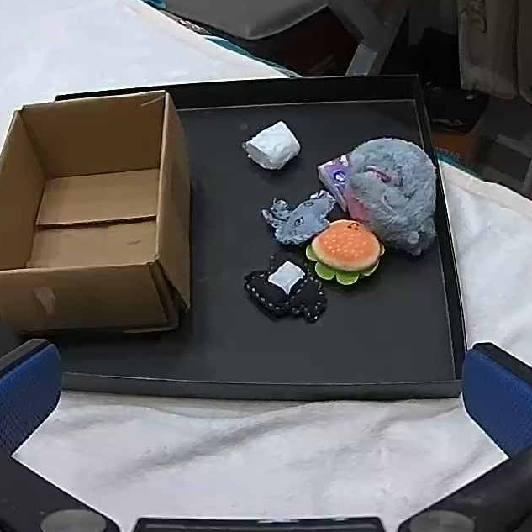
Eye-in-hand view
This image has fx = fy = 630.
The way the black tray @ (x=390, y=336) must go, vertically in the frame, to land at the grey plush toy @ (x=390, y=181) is up.
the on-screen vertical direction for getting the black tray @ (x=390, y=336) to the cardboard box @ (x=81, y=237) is up
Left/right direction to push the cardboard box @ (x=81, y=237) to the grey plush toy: right.
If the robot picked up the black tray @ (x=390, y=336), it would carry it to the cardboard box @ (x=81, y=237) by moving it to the left in the frame.
